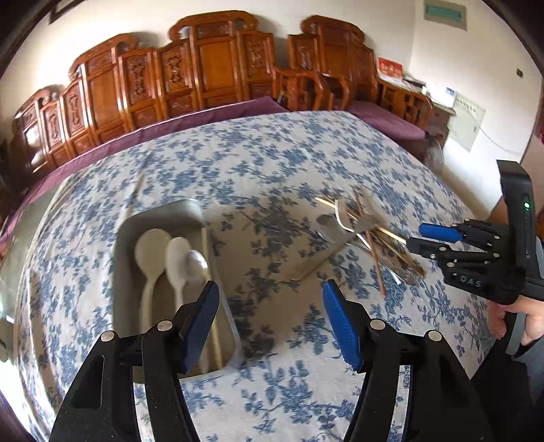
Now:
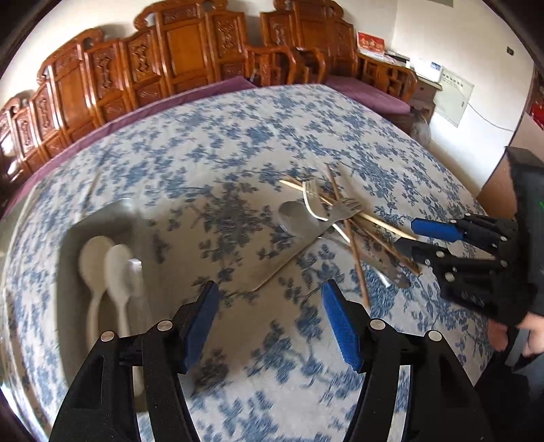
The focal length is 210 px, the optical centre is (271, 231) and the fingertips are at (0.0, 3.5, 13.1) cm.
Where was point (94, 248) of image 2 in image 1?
[151, 238]
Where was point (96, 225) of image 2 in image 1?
[154, 220]
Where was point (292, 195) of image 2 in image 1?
[325, 210]
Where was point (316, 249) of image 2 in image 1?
[344, 252]
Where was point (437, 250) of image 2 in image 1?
[440, 246]
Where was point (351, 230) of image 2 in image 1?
[371, 239]
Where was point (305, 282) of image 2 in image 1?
[336, 276]
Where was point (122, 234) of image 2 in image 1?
[179, 229]
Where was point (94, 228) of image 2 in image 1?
[151, 221]
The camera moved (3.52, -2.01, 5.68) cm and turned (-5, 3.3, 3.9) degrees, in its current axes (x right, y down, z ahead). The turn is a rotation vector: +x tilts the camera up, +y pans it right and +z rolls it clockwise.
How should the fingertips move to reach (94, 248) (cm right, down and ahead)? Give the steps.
In image 1: (151, 238)
Lens distortion: too large to triangulate
Depth ≈ 17.4 cm
Right of the camera ≈ -20.3 cm
Down from the camera ≈ 1.9 cm
Offset = (right, down, depth) - fingertips = (-20.3, 1.9, 17.4) - (0.0, 3.5, 13.1) = (-20.3, -1.6, 4.3) cm
Is that point where the fingertips would close? no
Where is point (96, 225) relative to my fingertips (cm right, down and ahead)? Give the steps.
In image 1: (154, 220)
Lens distortion: too large to triangulate
Depth ≈ 18.5 cm
Right of the camera ≈ -21.0 cm
Down from the camera ≈ -0.7 cm
Offset = (right, down, depth) - fingertips = (-21.0, -0.7, 18.5) - (0.0, 3.5, 13.1) = (-21.0, -4.2, 5.4) cm
Is that point where the fingertips would close? no
